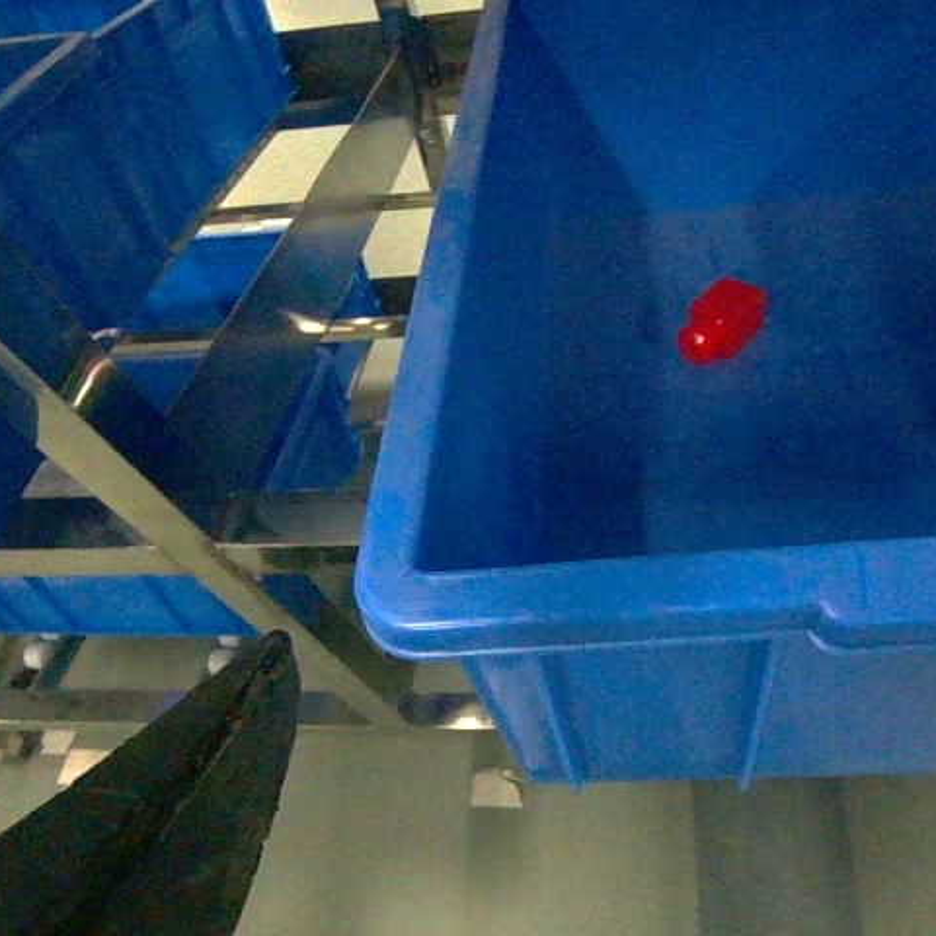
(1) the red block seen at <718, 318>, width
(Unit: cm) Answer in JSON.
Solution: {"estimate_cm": 4.3}
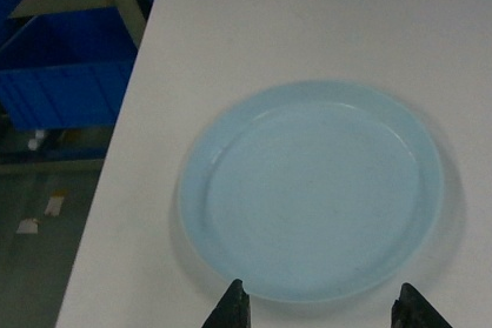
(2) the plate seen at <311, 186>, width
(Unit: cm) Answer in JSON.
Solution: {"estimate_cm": 18.3}
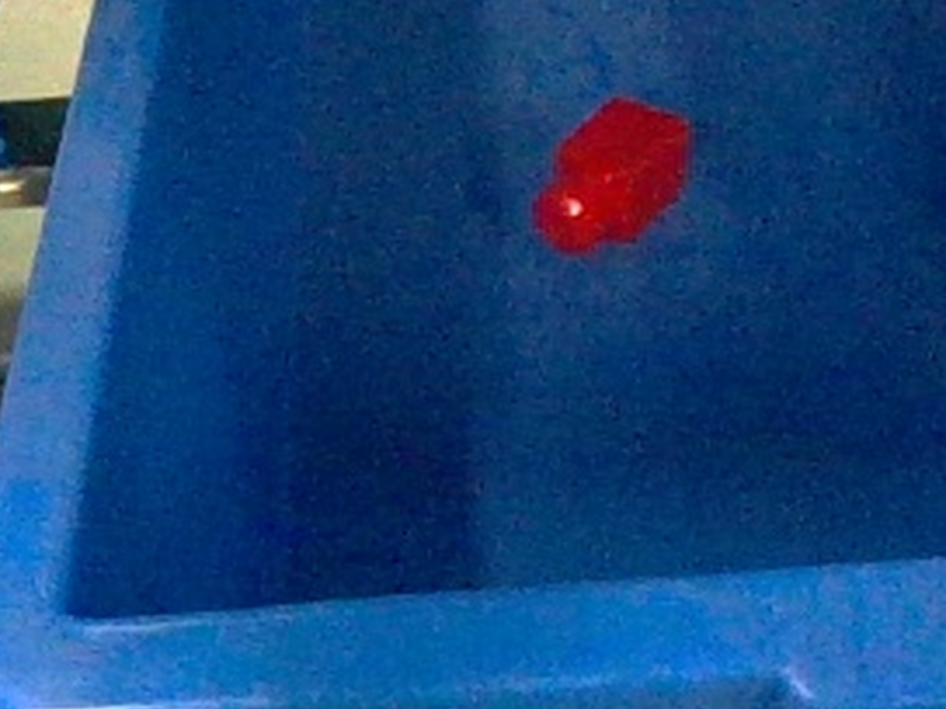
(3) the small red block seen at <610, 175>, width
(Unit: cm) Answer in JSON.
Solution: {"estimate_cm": 4.4}
